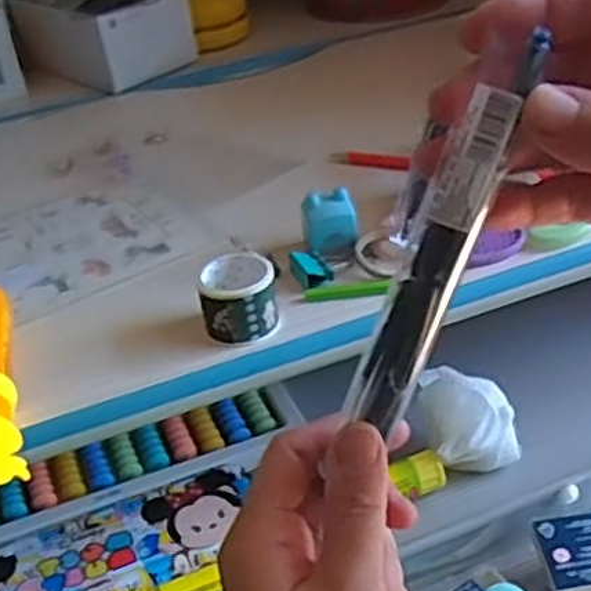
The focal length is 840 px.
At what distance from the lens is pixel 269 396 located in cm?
53.1

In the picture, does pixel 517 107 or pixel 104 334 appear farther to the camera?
pixel 104 334

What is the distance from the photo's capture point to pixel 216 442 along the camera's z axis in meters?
0.51

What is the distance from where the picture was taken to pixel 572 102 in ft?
0.79

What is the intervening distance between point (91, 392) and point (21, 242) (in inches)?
6.47

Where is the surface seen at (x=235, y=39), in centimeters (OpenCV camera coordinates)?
(-5.4, -22.9, 78.7)

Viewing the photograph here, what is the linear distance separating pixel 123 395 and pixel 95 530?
0.11 metres

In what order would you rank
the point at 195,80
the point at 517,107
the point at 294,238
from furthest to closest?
the point at 195,80
the point at 294,238
the point at 517,107

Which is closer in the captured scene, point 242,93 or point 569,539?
point 569,539

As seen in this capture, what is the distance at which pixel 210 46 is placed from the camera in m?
0.77

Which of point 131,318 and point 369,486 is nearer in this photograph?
point 369,486

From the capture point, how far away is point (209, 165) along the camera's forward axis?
575 millimetres

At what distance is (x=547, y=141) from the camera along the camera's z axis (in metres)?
0.24

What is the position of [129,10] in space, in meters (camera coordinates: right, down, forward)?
(-0.132, -0.225, 0.695)

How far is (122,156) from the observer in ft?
1.95

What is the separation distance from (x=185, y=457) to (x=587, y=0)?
13.55 inches

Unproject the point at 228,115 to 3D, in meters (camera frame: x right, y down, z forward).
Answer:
(-0.051, -0.135, 0.656)

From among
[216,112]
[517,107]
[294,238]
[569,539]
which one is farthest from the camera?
[216,112]

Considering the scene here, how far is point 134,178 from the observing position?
1.860 ft

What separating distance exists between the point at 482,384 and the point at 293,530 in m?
0.22

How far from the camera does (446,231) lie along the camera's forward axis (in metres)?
0.25

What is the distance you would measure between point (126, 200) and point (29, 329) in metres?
0.15

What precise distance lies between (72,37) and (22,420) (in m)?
0.44
